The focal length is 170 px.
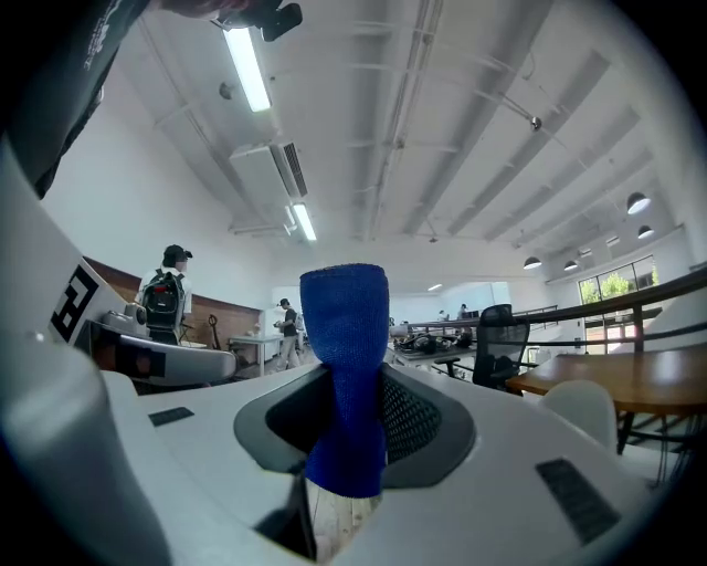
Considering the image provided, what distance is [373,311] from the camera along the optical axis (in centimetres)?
9.6

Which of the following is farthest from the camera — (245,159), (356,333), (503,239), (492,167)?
(503,239)

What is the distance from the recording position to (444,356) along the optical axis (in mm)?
1290

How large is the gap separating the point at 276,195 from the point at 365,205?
183.1 centimetres

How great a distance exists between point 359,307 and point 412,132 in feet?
9.525

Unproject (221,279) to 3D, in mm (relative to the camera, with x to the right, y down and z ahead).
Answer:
(-2466, -37, 2625)

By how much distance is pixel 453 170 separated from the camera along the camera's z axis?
2375mm

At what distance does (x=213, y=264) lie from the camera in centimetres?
242.3

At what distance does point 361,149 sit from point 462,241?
421.9 centimetres

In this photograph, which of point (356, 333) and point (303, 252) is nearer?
point (356, 333)

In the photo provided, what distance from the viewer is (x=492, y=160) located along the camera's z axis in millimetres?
2141

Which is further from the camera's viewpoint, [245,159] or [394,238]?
[394,238]

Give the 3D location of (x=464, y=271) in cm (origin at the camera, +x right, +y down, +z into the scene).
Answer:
(342.9, -30.3, 467.0)

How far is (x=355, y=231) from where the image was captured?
4.190 m

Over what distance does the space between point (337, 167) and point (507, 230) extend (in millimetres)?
4832

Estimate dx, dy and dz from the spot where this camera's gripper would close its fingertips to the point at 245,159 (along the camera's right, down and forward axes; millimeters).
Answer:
(-1210, -1412, 1325)

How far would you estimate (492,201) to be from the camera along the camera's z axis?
309.5cm

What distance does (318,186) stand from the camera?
2726 mm

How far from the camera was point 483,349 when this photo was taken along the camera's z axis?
3.760ft

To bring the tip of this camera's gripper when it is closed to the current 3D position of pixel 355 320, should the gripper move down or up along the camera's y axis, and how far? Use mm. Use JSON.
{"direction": "up", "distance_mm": 31}

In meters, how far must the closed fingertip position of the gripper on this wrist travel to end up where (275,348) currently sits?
5.065

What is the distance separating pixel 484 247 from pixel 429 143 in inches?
164.59

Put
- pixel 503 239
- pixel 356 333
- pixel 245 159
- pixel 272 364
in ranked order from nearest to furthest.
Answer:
1. pixel 356 333
2. pixel 245 159
3. pixel 272 364
4. pixel 503 239

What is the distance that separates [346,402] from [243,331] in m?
4.176

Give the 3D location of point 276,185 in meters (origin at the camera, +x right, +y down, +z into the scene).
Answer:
(-1.009, -1.245, 1.883)

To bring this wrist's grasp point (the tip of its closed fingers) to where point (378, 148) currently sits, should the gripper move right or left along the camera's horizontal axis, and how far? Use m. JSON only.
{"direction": "right", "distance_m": 0.347}

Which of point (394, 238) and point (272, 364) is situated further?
point (394, 238)
